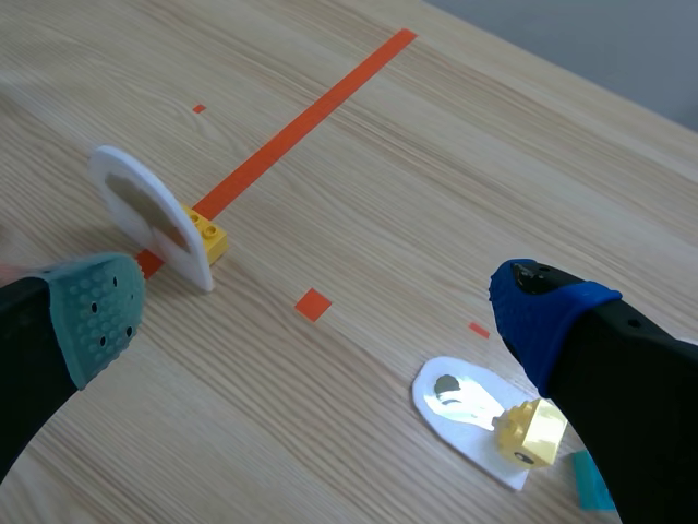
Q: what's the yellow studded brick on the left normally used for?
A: It's a toy building brick, normally used for snapping together with other bricks to build things.
Q: Which of these is closer to the viewer: the yellow block at (531, 429) or the spot at (469, 403)?
A: the yellow block
Q: which is nearer, the surface at (281, 171) or the surface at (87, 399)
A: the surface at (87, 399)
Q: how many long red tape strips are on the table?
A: There is one long red strip, partly hidden by the upright white piece.
Q: what depth is the surface at (601, 230) at
[centimeters]
A: around 36.6 cm
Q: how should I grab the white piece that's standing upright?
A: Pinch it gently across its thin faces and lift straight up so it doesn't tip over.
